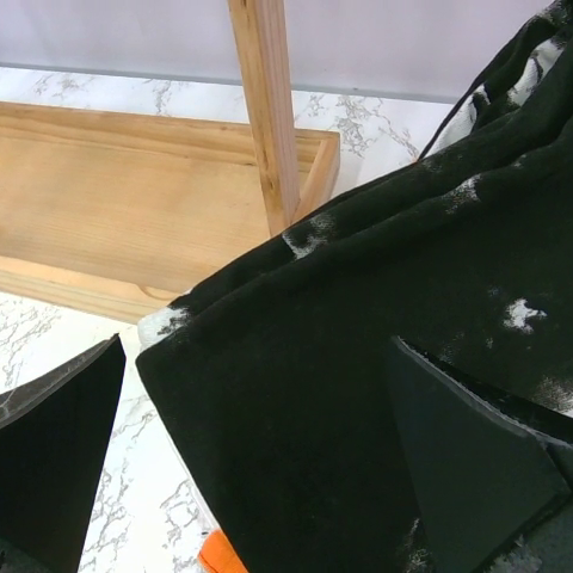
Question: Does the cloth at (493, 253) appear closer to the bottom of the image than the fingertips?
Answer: No.

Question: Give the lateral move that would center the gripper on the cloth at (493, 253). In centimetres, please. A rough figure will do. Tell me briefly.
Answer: Close to 10 centimeters to the right.

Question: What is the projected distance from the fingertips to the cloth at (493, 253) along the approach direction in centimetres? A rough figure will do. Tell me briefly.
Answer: Close to 5 centimeters.

